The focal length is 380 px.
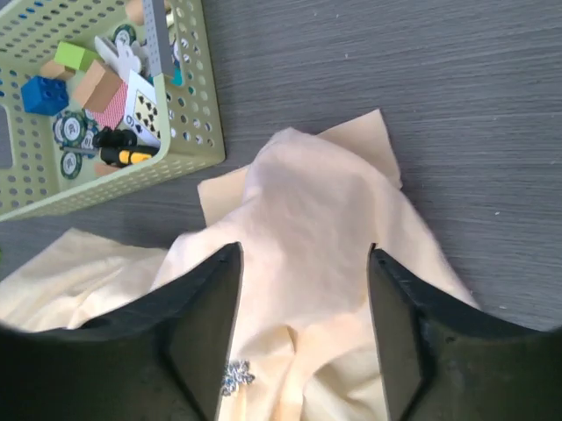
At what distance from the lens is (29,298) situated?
0.32 metres

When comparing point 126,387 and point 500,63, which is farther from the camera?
point 500,63

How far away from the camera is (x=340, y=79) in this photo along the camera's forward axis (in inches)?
12.04

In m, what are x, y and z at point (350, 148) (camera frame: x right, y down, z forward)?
(0.054, -0.048, 0.292)

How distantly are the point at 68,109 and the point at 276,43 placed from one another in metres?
0.30

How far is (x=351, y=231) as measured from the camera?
0.813 feet

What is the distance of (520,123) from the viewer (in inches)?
9.43

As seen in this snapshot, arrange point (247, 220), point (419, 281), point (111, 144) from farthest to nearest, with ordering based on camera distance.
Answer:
point (111, 144) → point (247, 220) → point (419, 281)

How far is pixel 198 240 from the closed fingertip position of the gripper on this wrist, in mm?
109

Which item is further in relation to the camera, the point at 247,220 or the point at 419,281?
the point at 247,220

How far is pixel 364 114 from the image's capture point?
29.4 centimetres

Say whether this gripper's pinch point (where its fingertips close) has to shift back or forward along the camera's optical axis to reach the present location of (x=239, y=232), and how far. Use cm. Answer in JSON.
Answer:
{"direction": "forward", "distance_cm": 7.6}

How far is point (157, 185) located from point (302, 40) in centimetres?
21.0

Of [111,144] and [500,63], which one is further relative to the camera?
[111,144]

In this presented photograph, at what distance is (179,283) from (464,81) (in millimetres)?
246

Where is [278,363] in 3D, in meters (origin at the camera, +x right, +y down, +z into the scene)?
(-0.001, 0.121, 0.300)

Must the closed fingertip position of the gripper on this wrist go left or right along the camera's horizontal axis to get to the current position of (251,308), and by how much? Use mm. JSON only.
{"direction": "left", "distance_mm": 26}

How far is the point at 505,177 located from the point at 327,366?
0.19 m

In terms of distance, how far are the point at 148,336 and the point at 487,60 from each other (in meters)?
0.28

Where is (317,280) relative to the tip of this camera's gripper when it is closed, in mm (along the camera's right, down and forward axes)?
(14, 26, 87)

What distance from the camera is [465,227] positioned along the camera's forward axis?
256mm

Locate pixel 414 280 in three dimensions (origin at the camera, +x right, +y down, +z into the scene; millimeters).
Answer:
(37, 19, 103)

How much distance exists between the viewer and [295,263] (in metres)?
0.23

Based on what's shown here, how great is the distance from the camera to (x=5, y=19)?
42.1 centimetres

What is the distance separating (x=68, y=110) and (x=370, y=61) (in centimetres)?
38.6

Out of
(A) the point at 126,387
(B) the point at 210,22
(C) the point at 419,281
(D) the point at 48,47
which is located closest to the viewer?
(A) the point at 126,387

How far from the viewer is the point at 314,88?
31.8 cm
